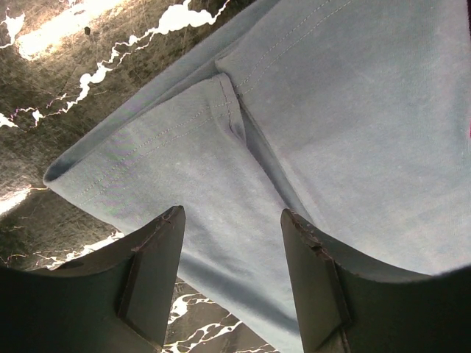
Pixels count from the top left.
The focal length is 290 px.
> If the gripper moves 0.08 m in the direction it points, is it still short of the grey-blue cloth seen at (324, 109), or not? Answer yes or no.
no
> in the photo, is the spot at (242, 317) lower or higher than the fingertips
lower
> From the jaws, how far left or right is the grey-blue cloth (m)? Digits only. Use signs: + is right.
0.055
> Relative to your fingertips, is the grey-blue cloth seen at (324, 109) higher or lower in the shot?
higher
